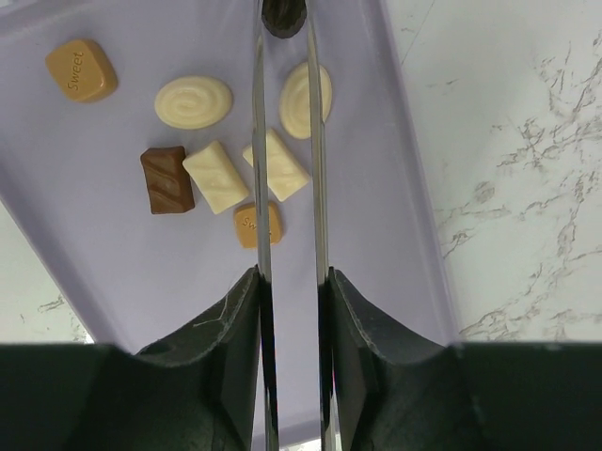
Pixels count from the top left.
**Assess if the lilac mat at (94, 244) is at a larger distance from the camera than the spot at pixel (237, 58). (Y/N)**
Y

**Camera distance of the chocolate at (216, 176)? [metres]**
0.192 metres

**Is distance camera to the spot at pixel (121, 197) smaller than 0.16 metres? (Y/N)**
N

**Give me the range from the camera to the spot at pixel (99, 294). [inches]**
9.1 inches

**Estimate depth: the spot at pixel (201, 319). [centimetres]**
9.3 centimetres

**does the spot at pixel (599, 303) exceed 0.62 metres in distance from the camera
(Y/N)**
N

